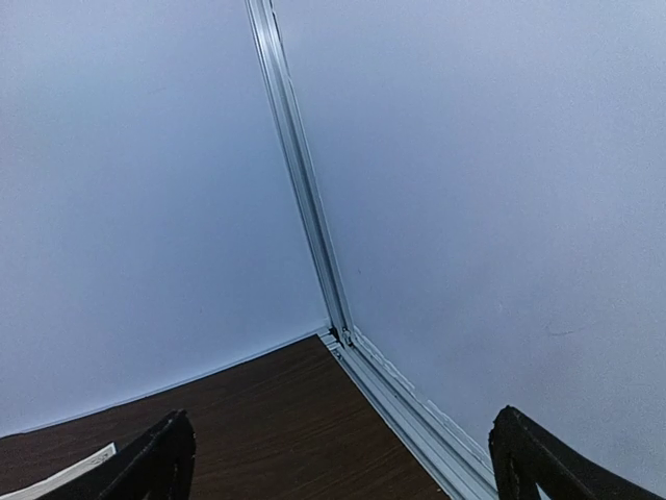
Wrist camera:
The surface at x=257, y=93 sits 48.6 cm from the camera.
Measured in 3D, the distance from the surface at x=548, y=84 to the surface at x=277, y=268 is 47.5 cm.
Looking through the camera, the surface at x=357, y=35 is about 27.3 cm away.
